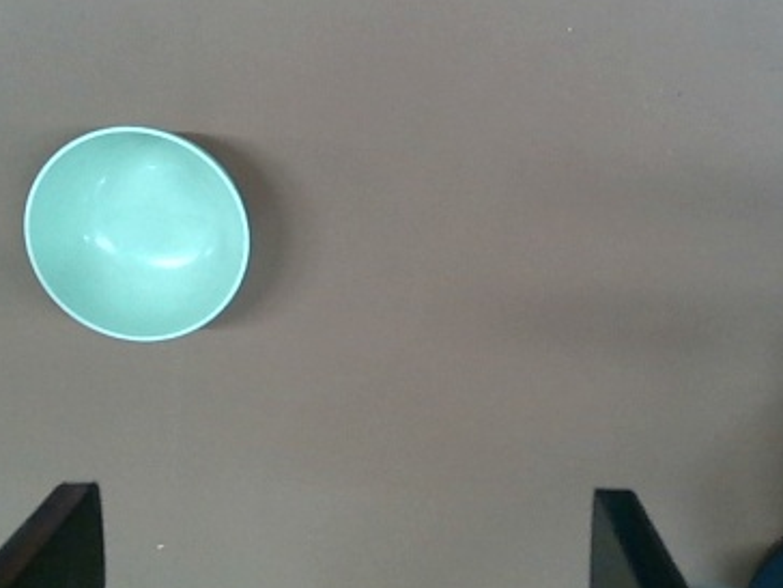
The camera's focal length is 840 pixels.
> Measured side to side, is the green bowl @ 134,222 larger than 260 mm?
no
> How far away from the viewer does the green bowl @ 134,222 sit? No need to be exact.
about 55 cm
